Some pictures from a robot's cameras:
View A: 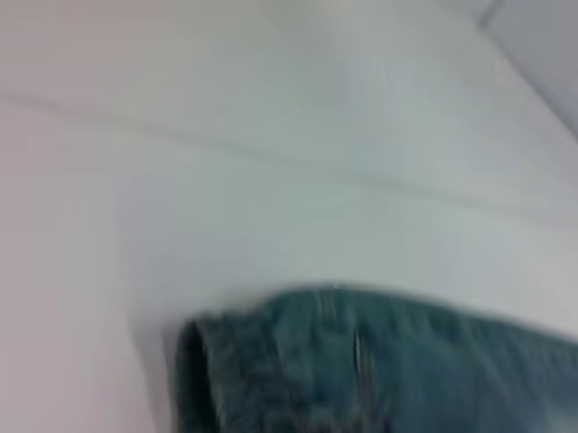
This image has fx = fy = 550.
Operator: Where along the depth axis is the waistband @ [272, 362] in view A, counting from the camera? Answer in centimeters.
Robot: 27.2 cm
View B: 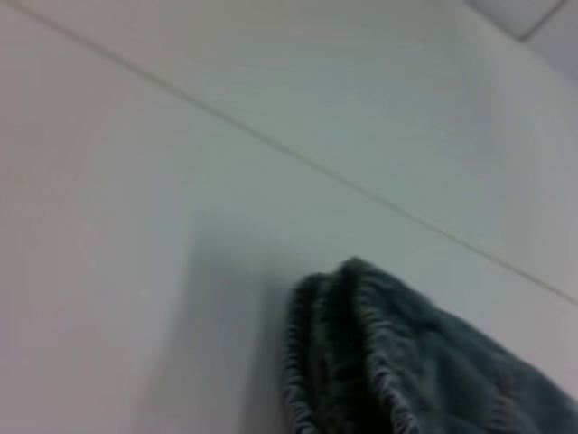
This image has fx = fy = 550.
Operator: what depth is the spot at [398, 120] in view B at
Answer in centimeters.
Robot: 44.0 cm
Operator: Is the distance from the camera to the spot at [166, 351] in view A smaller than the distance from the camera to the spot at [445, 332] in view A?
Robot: yes
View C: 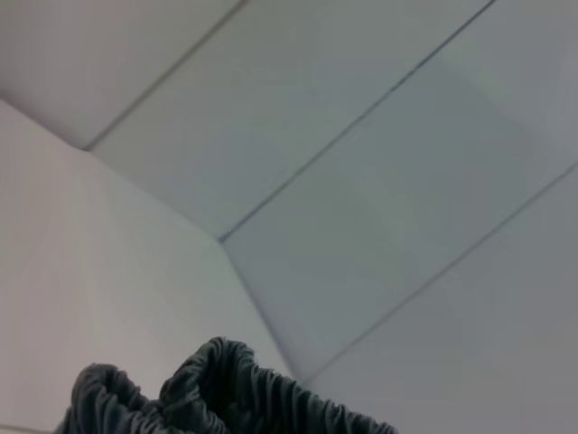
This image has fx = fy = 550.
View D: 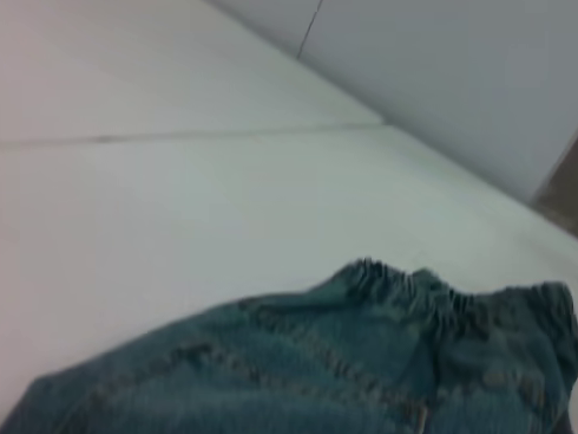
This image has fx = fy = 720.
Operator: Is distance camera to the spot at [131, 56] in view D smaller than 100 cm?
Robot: yes
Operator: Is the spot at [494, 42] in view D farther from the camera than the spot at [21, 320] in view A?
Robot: yes
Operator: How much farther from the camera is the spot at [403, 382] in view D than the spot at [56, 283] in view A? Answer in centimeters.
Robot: 10.7 cm
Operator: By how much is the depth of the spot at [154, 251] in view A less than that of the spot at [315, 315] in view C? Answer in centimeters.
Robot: 69.4 cm
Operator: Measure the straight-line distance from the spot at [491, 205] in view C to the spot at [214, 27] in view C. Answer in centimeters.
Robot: 54.0 cm
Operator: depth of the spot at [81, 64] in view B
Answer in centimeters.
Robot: 27.1 cm
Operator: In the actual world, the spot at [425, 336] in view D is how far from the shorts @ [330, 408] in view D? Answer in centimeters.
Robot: 11.0 cm
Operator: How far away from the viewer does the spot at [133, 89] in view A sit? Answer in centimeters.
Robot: 38.8 cm
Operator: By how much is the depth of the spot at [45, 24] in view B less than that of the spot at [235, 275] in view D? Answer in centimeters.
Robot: 16.8 cm
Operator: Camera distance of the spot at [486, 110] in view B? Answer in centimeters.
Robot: 57.6 cm
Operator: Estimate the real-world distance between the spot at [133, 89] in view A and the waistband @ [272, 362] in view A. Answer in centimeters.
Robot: 22.2 cm
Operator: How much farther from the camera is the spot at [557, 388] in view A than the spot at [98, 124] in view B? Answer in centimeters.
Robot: 15.4 cm
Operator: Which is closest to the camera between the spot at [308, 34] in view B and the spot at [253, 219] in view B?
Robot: the spot at [253, 219] in view B
